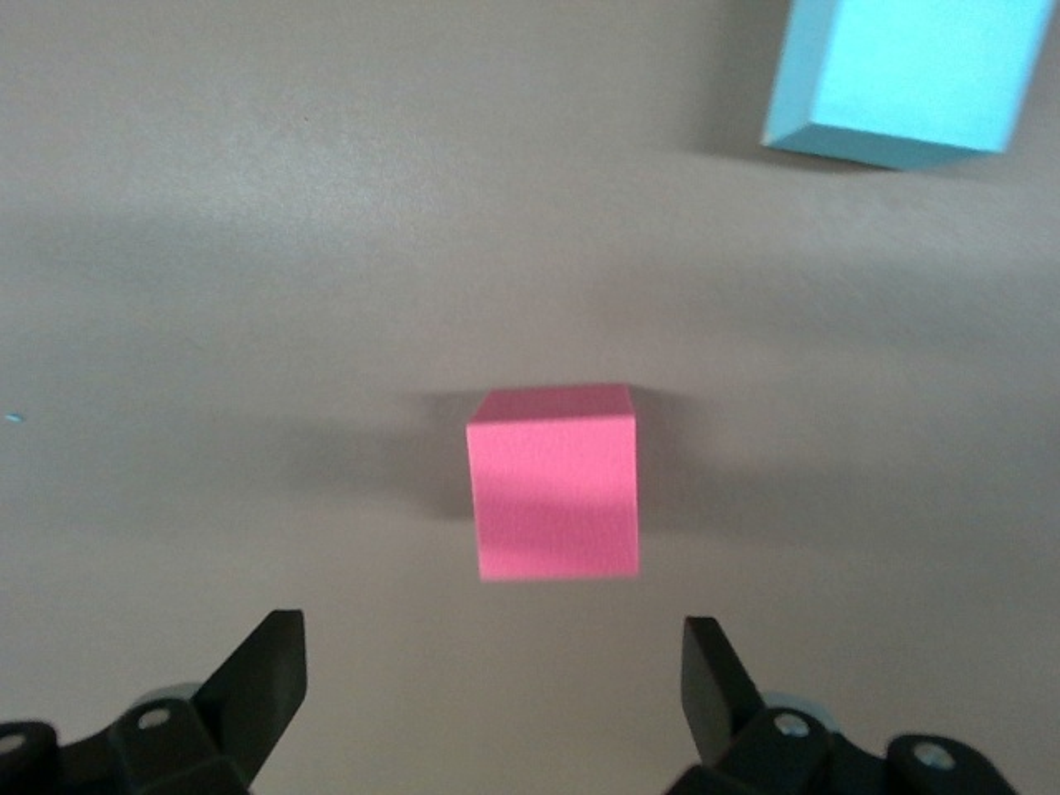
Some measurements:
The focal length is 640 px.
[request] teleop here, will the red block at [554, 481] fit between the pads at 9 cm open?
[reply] Yes
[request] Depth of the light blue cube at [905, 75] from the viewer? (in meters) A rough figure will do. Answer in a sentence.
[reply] The range from the camera to the light blue cube at [905, 75] is 0.19 m.
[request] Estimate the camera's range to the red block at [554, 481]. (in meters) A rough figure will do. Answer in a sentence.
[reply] Relative to the camera, the red block at [554, 481] sits at a depth of 0.23 m.
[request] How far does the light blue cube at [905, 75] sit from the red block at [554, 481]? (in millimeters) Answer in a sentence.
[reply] The Euclidean distance from the red block at [554, 481] to the light blue cube at [905, 75] measures 167 mm.
